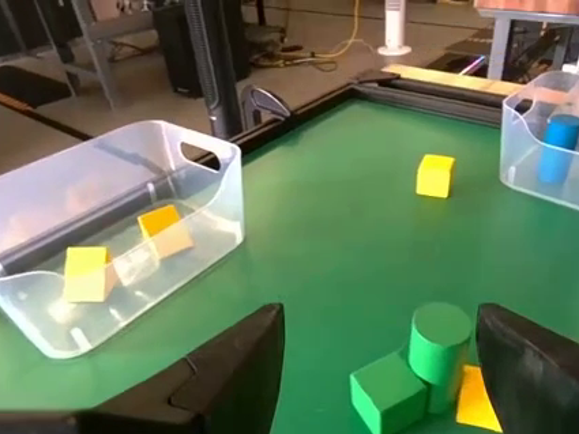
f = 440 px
Sideways direction for the green cylinder seen at (442,339) to reach alignment with the gripper, in image terms: left.
Pushing the blue cylinder seen at (564,144) to the green cylinder seen at (442,339) moves it, in depth from the camera, closer
To line up with the gripper, the blue cylinder seen at (564,144) should be shifted sideways, as seen in the image, to the left.
In this image, the farther of the yellow wedge and the green cube seen at (386,399) from the gripper's fingertips is the yellow wedge.
Vertical direction of the green cube seen at (386,399) from the blue cylinder seen at (564,144) in the frame: down
Along the image's vertical axis, the green cylinder seen at (442,339) is displaced from the blue cylinder seen at (564,144) in this direction: down.
